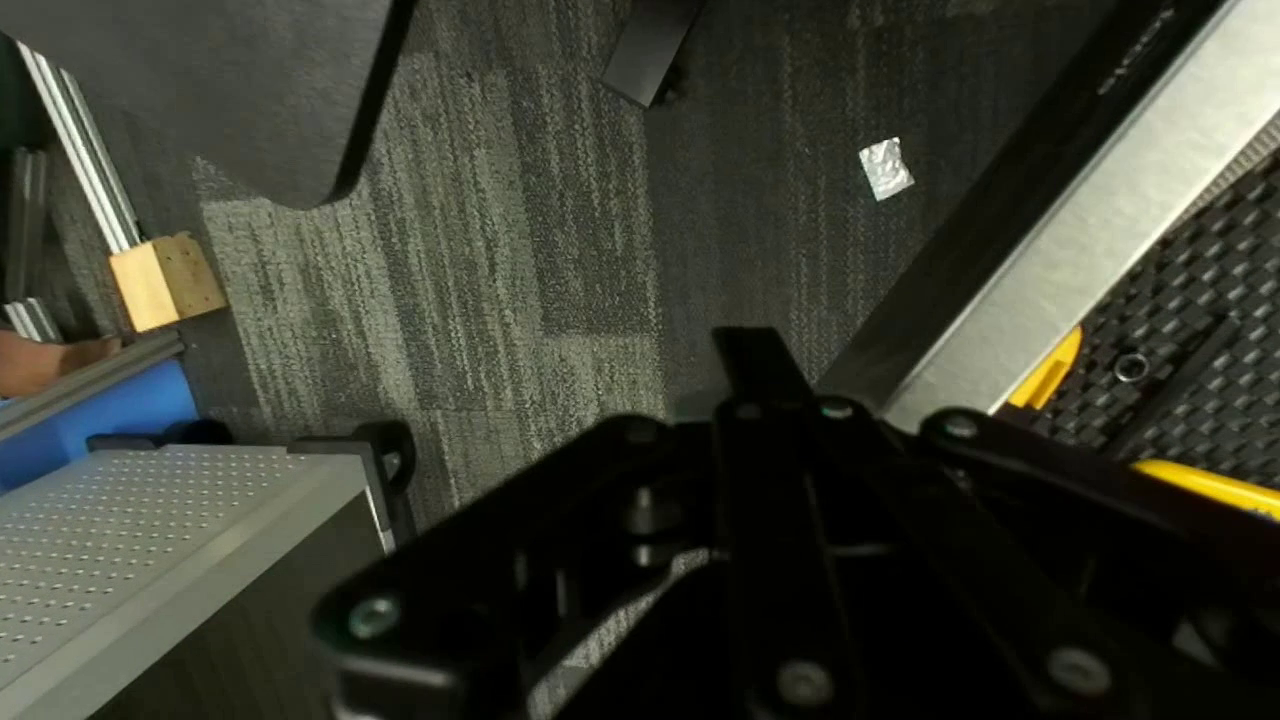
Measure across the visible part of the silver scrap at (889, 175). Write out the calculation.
Actual size ≈ 6.3 cm
Edge pixels: (876, 143), (897, 193)
Size in the image = √((897 − 876)² + (193 − 143)²) = 54 px
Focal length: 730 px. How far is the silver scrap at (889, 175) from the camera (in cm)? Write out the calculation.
Distance = focal length × actual size / size in the image = 730 × 6.3 / 54 = 85.2 cm
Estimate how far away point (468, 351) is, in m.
1.10
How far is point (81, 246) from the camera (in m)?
1.22
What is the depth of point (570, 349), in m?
1.05
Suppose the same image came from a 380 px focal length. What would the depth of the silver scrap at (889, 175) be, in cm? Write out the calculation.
Distance = focal length × actual size / size in the image = 380 × 6.3 / 54 = 44.3 cm
